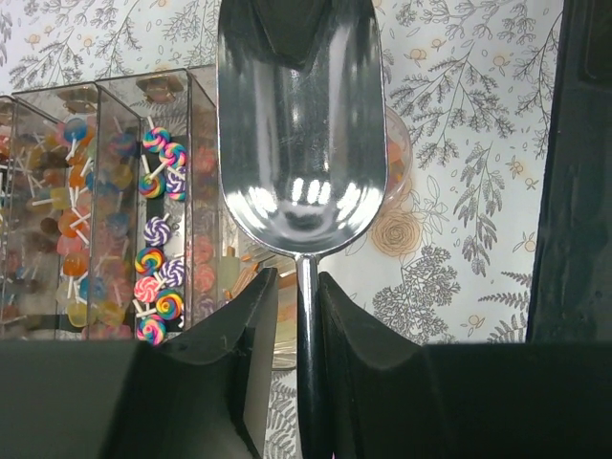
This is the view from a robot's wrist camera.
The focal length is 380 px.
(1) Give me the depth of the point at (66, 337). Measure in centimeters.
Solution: around 34.2 centimeters
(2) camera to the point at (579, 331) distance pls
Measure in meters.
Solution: around 0.277 meters
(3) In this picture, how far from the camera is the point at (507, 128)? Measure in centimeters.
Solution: around 30.8 centimeters
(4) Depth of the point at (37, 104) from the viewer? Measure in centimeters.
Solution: around 32.8 centimeters
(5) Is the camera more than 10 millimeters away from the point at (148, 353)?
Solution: yes
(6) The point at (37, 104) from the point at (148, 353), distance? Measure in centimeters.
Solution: around 38.7 centimeters
